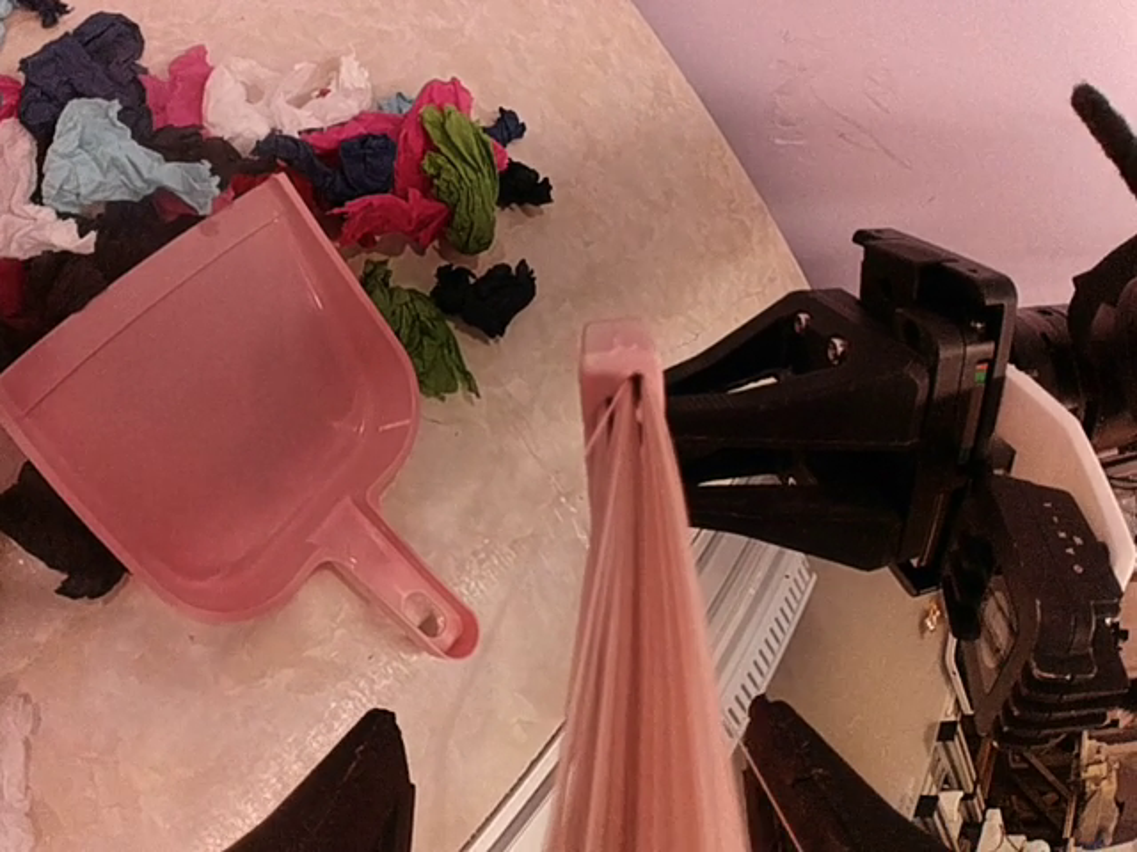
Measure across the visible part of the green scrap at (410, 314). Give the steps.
Real size ~ 7.2 cm
Endpoints: (382, 262), (453, 391)
Size in pixels = sqrt((453 - 382)**2 + (391 - 262)**2) = 147 px
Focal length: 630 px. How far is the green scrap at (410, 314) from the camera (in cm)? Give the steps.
Distance = focal length * real size / size in pixels = 630 * 7.2 / 147 = 30.9 cm
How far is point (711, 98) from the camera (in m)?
0.639
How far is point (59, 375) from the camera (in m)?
0.159
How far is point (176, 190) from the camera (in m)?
0.191
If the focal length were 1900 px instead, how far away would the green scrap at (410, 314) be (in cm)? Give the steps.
Distance = focal length * real size / size in pixels = 1900 * 7.2 / 147 = 93.1 cm
